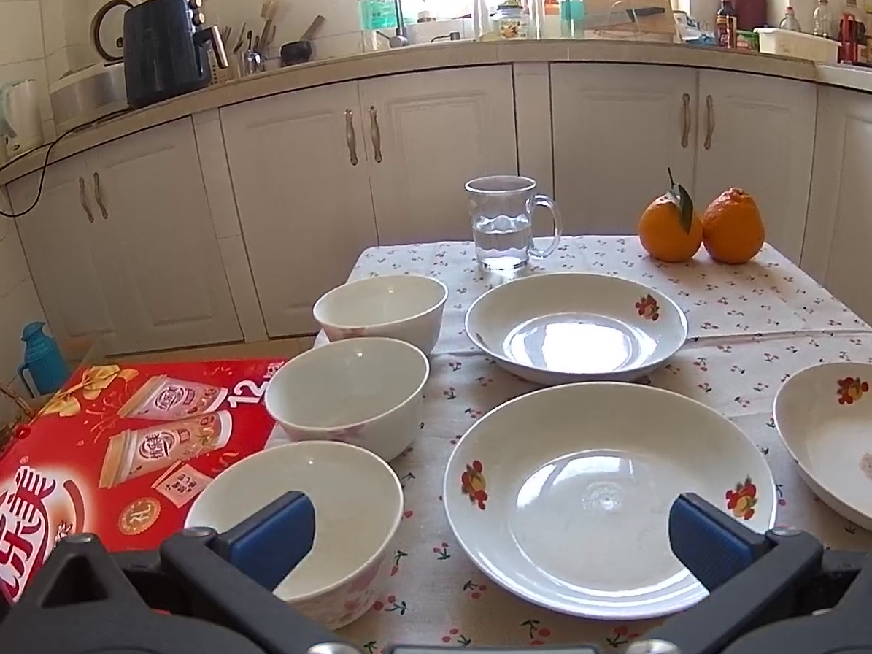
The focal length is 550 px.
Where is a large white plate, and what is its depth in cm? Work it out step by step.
Location: (549, 328)
Edge pixels: (467, 333), (686, 322)
Size in pixels = √((686 - 467)² + (333 - 322)²) = 219 px
True size ≈ 18.1 cm
Distance from the camera = focal length × true size / size in pixels = 550 × 18.1 / 219 = 45.5 cm
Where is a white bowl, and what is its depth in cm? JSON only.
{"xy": [351, 390], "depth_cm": 37.9}
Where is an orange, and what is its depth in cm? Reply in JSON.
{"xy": [732, 228], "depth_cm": 59.0}
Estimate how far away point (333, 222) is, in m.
1.32
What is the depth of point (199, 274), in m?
1.37
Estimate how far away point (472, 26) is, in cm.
144.8
